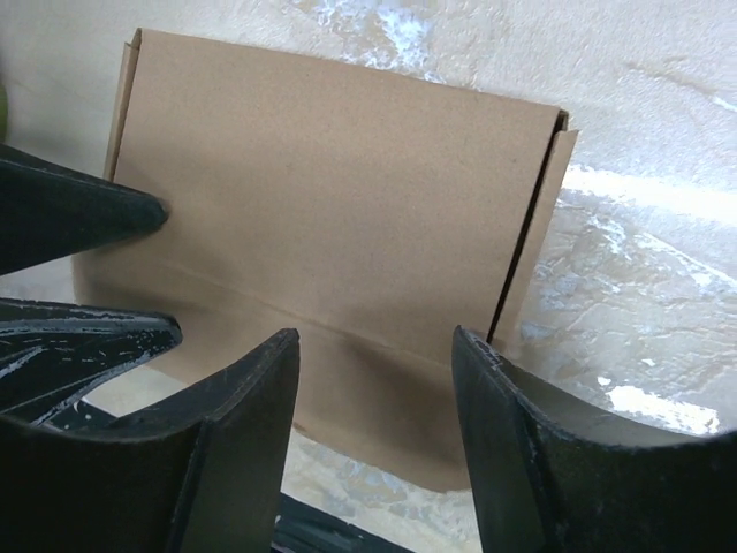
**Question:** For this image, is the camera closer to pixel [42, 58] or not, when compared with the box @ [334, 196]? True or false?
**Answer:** false

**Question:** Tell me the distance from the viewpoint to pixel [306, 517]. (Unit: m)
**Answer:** 0.244

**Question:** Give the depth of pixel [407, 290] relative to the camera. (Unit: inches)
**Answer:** 6.3

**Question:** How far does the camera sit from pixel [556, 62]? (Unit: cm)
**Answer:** 18.3

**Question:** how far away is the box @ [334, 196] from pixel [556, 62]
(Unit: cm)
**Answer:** 10.8

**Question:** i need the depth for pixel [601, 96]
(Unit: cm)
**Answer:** 17.9

